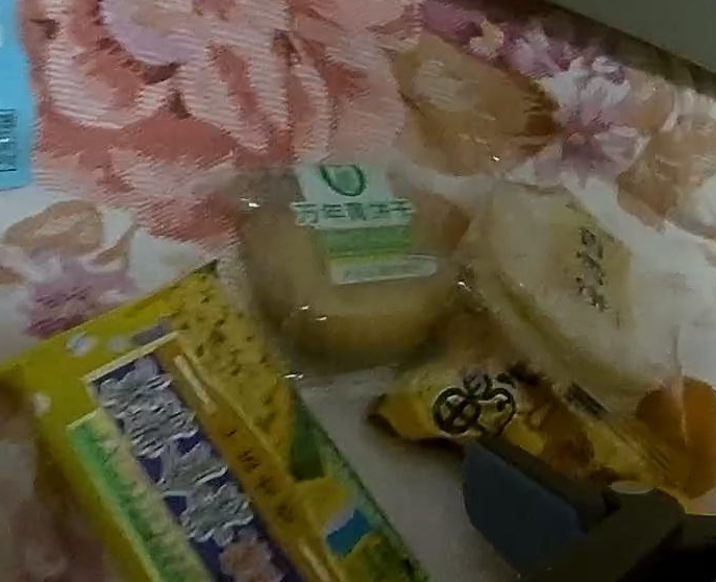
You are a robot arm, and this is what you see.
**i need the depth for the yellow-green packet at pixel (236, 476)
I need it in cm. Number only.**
15.5

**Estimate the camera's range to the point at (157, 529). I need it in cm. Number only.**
14.5

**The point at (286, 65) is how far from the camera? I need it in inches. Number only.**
9.0

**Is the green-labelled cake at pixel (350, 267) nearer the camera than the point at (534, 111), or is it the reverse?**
green-labelled cake at pixel (350, 267)

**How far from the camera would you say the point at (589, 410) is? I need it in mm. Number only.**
194

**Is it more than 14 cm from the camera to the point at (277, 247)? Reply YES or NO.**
YES

